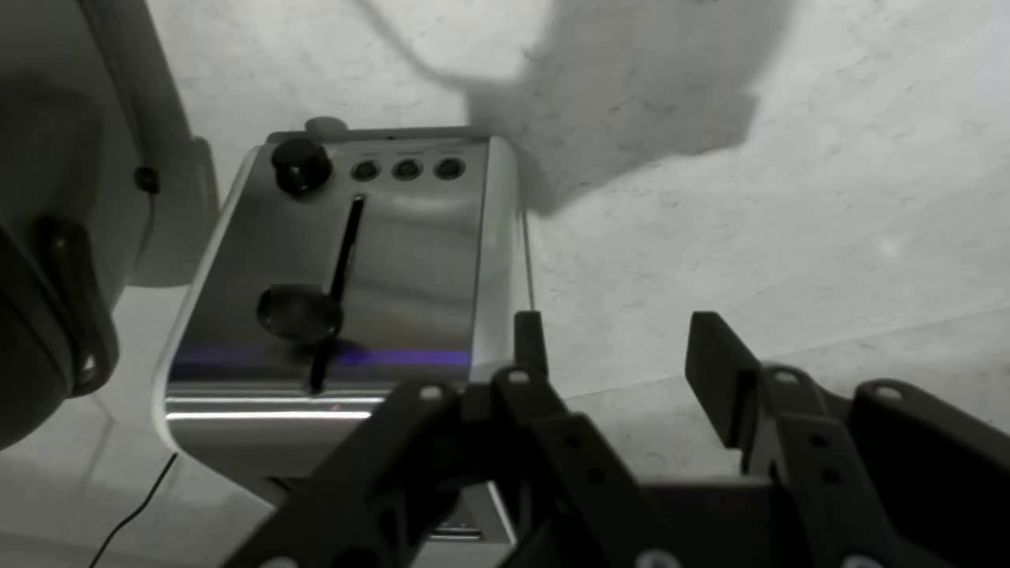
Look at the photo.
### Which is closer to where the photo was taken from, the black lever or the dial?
The black lever

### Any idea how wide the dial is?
0.028 m

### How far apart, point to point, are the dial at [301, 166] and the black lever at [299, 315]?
0.099 m

